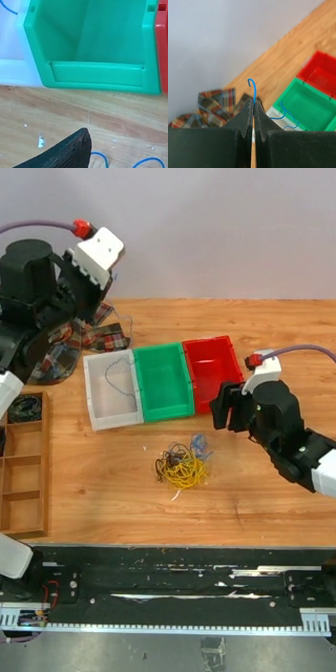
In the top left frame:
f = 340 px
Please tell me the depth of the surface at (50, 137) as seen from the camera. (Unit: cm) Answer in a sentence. From the viewpoint of this photo, the surface at (50, 137) is 36.3 cm away.
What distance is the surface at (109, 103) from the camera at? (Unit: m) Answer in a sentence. Seen from the camera, the surface at (109, 103) lies at a depth of 0.345 m.
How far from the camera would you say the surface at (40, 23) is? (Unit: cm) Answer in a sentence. The surface at (40, 23) appears at a camera distance of 32.3 cm.
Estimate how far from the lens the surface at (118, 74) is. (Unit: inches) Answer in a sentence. The surface at (118, 74) is at a depth of 11.9 in.
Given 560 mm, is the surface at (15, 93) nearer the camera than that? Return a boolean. true
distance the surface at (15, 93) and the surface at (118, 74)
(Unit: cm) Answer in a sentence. The direct distance between the surface at (15, 93) and the surface at (118, 74) works out to 14.4 cm.
